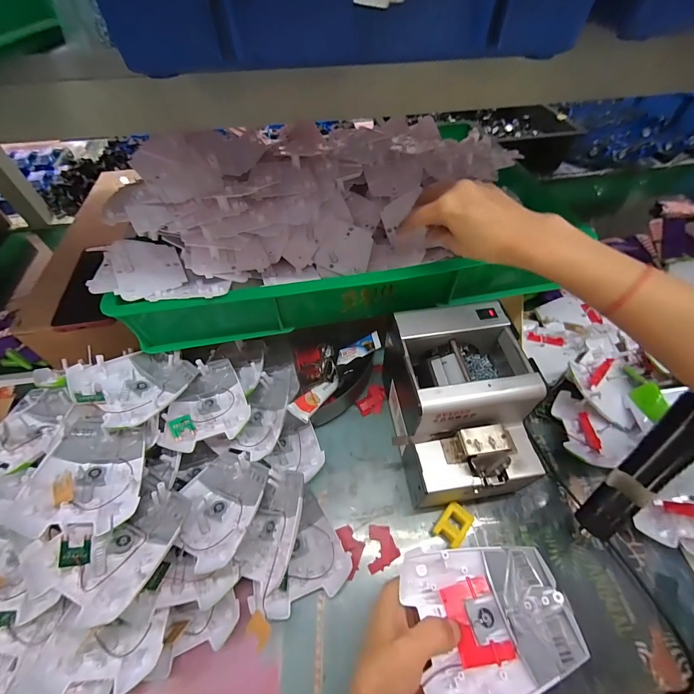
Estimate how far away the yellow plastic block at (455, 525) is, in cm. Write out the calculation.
Edge pixels: (465, 508), (443, 540)
Physical size: about 4.3 cm
Size in pixels = sqrt((465 - 443)^2 + (540 - 508)^2) = 39 px
Focal length: about 340 px
Depth = focal length * physical size / size in pixels = 340 * 4.3 / 39 = 37.5 cm
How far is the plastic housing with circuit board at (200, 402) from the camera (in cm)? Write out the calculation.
Edge pixels: (228, 359), (163, 447)
Physical size: about 13.3 cm
Size in pixels = sqrt((228 - 163)^2 + (447 - 359)^2) = 109 px
Depth = focal length * physical size / size in pixels = 340 * 13.3 / 109 = 41.5 cm
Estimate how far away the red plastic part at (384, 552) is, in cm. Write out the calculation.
Edge pixels: (374, 524), (374, 574)
Physical size: about 5.4 cm
Size in pixels = 574 - 524 = 50 px
Depth = focal length * physical size / size in pixels = 340 * 5.4 / 50 = 36.7 cm
